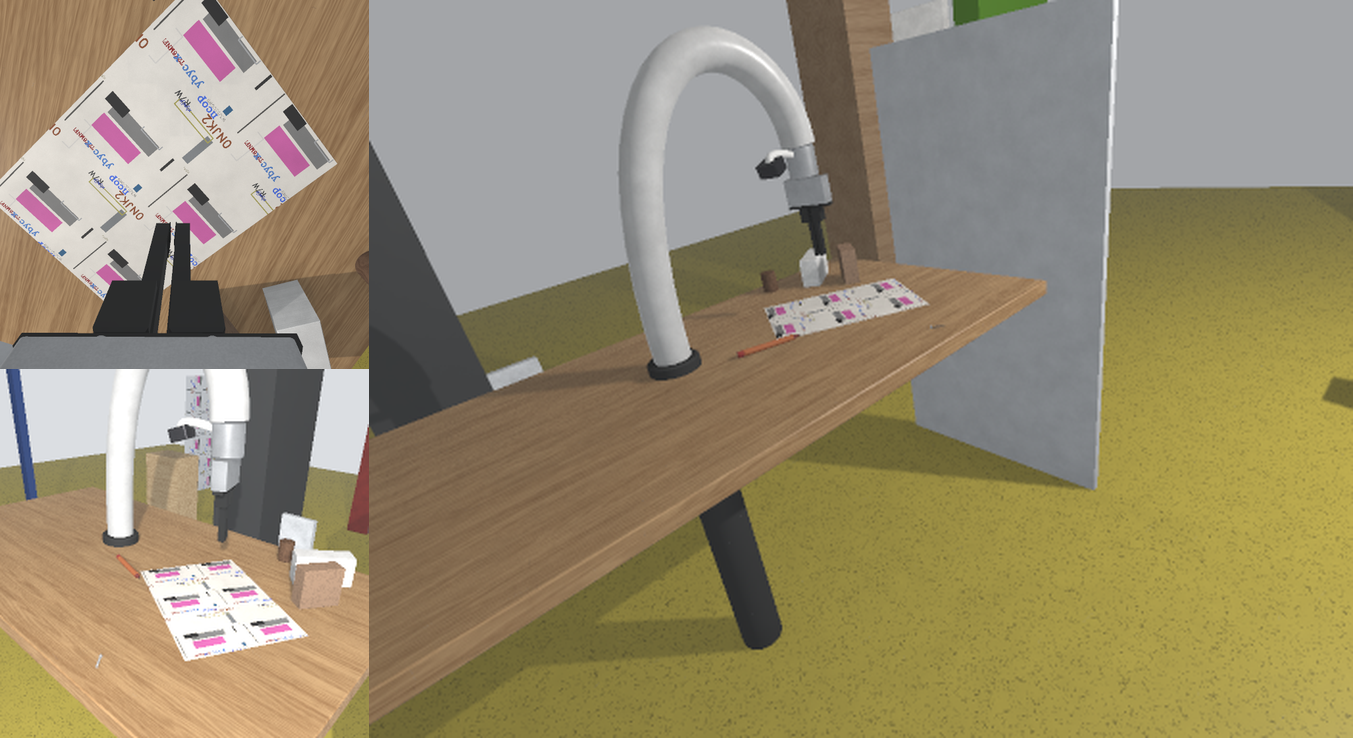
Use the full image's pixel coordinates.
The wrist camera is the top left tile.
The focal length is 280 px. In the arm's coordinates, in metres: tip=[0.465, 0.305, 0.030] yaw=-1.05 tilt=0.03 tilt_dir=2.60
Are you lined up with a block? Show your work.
Block: at (298, 320)
Going straight down, the gripper lands at: (181, 181)
Offset right in the image ≈ 0.112 m
Offset up in the image ≈ -0.120 m
Image right, in the arm's axes = (cos(yaw), sin(yaw)) = (cos(-1.05), sin(-1.05)) = (0.498, -0.867)
Image up, in the arm's axes = (-sin(yaw), cos(yaw)) = (0.867, 0.498)
Move = offset right × image right + offset up × image up = 0.112 × (0.498, -0.867) + (-0.120) × (0.867, 0.498) = (-0.048, -0.157) m
New position = tip + move = (0.465, 0.305) + (-0.048, -0.157) = (0.417, 0.148) m
Length of the move = √((-0.048)² + (-0.157)²) = 0.164 m
Lined up (within 0.02 m)? 0.164 ≥ 0.02, so no
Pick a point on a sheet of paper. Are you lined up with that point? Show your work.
Sheet of paper: at (164, 151)
Going straight down, the gripper lands at: (181, 181)
Offset right in the image ≈ -0.016 m
Offset up in the image ≈ 0.031 m
Image right, in the arm's axes = (cos(yaw), sin(yaw)) = (cos(-1.05), sin(-1.05)) = (0.498, -0.867)
Image up, in the arm's axes = (-sin(yaw), cos(yaw)) = (0.867, 0.498)
Move = offset right × image right + offset up × image up = -0.016 × (0.498, -0.867) + 0.031 × (0.867, 0.498) = (0.019, 0.029) m
New position = tip + move = (0.465, 0.305) + (0.019, 0.029) = (0.484, 0.334) m
Length of the move = √(0.019² + 0.029²) = 0.035 m
Lined up (within 0.02 m)? 0.035 ≥ 0.02, so no
